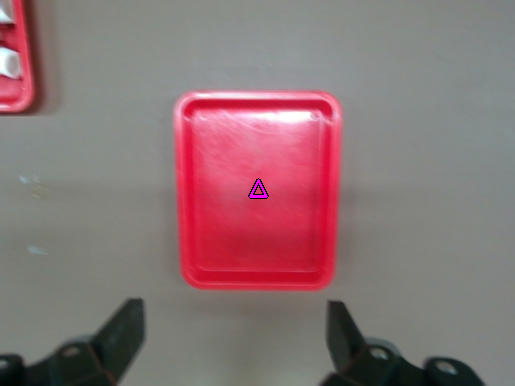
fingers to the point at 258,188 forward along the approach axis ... 377 mm.
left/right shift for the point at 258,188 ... Right 13 mm.
